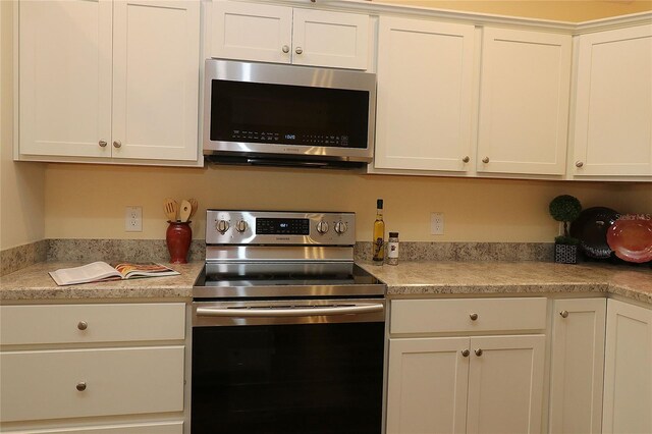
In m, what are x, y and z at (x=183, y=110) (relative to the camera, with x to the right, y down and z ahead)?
(-0.62, -0.46, 1.81)

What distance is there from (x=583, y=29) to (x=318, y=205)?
160 centimetres

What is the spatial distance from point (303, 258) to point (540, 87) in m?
1.47

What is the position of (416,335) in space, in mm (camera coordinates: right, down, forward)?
(372, 489, 1707)

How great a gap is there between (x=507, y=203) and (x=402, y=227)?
25.9 inches

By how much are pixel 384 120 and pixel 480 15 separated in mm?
700

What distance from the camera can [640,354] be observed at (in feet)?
5.46

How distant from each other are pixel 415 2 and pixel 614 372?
2.06 metres

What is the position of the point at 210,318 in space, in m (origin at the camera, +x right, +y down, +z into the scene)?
(-0.43, 0.38, 1.54)

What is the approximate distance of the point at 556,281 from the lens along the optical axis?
1.81 metres

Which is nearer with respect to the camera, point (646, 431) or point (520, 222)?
point (646, 431)

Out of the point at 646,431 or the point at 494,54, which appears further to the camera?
the point at 494,54

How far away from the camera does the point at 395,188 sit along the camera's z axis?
2314mm

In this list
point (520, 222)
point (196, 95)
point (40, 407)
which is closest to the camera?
point (40, 407)

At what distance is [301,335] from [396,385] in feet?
1.50

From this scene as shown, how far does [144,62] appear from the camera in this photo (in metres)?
1.77

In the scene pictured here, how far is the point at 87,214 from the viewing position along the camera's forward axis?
6.69 ft

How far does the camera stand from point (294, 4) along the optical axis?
6.11ft

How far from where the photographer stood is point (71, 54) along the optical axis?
1718mm

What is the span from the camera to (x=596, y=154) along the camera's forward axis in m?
2.07

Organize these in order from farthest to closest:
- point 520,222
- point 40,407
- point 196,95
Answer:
point 520,222, point 196,95, point 40,407

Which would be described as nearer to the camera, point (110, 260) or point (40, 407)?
point (40, 407)

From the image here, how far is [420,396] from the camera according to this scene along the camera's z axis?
5.60 ft
